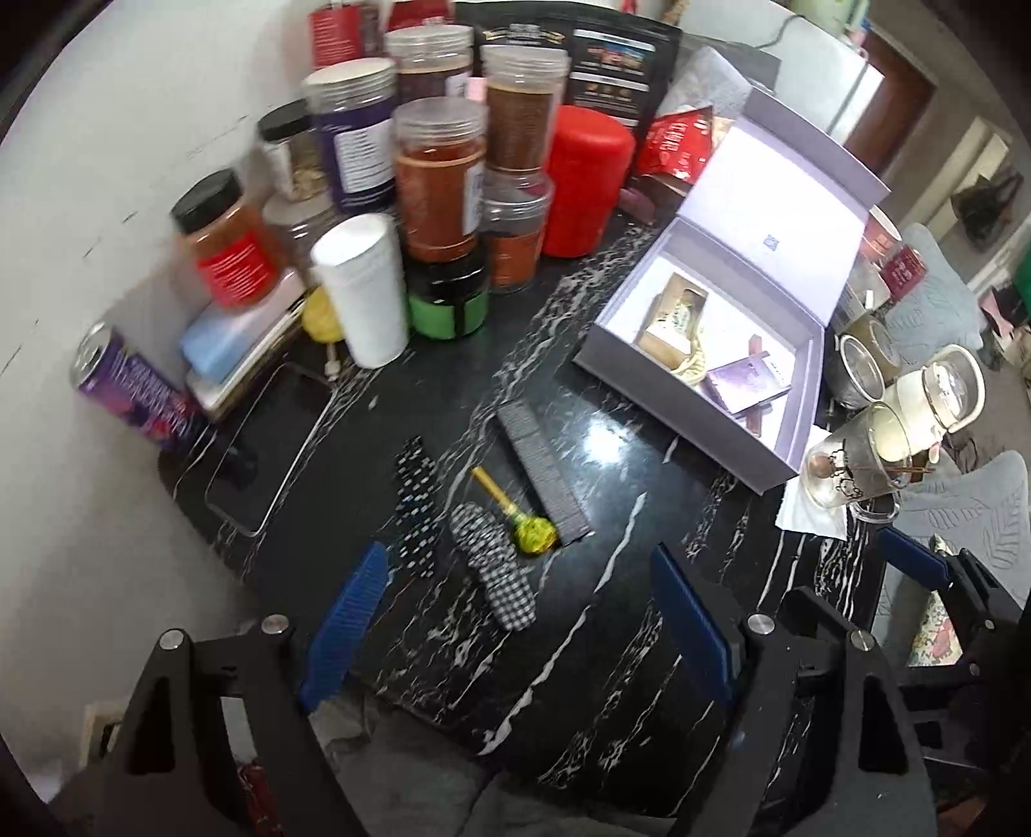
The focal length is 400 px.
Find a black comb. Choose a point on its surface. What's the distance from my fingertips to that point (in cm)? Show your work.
Where the fingertips would meet: pixel (512, 538), depth ≈ 13.1 cm
Black comb: pixel (545, 474), depth ≈ 28.6 cm
Ahead = object depth - fingertip depth = 28.6 - 13.1 = 15.5 cm
Right of the fingertips ≈ 2.3 cm
Down from the fingertips ≈ -0.6 cm
Distance = √(ahead² + right² + down²) = √(15.5² + 2.3² + (-0.6)²) = 15.7 cm
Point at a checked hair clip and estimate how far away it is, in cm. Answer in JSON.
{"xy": [493, 570], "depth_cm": 25.2}
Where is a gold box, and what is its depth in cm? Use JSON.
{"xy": [671, 319], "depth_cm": 32.9}
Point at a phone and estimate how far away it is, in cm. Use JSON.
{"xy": [258, 451], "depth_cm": 28.1}
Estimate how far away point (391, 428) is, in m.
0.306
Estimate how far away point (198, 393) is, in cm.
26.8
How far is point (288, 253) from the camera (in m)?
0.272
